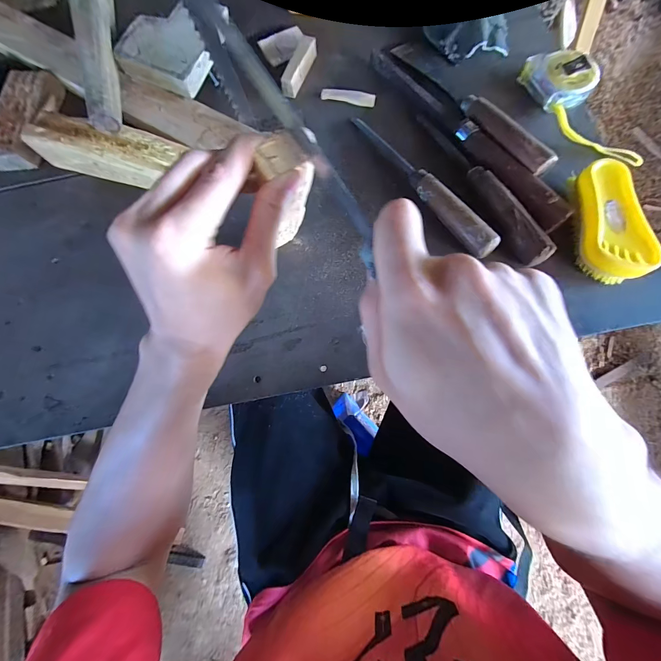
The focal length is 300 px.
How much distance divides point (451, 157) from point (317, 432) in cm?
40.4

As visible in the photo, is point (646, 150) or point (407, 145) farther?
point (646, 150)

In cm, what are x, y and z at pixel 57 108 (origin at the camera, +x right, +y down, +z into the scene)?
(-36.0, -29.3, 39.9)

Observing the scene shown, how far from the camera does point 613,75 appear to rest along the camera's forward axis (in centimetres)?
123.1

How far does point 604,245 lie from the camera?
0.951ft

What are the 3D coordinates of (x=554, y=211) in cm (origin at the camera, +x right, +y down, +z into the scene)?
(23.0, -12.2, 30.9)

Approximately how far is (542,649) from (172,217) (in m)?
0.406

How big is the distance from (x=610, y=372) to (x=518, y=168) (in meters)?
1.045

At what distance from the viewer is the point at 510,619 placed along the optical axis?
27.8 centimetres

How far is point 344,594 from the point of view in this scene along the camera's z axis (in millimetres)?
282

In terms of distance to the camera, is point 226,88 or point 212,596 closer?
point 226,88

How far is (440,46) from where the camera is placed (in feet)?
1.247

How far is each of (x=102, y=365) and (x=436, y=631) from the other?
0.398 metres

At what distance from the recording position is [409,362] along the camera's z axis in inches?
5.07

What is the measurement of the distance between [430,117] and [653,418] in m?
1.226

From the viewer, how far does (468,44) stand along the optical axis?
37.1 cm

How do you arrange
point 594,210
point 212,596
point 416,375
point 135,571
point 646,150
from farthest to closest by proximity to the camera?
1. point 646,150
2. point 212,596
3. point 594,210
4. point 135,571
5. point 416,375

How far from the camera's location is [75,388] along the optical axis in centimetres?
32.6

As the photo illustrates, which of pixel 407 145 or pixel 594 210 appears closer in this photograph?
pixel 594 210

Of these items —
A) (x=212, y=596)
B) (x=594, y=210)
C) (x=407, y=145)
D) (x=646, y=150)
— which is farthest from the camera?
(x=646, y=150)

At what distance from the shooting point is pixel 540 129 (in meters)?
0.362

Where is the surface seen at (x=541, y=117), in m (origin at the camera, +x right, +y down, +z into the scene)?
(0.254, -0.257, 0.365)

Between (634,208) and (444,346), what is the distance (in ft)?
1.069
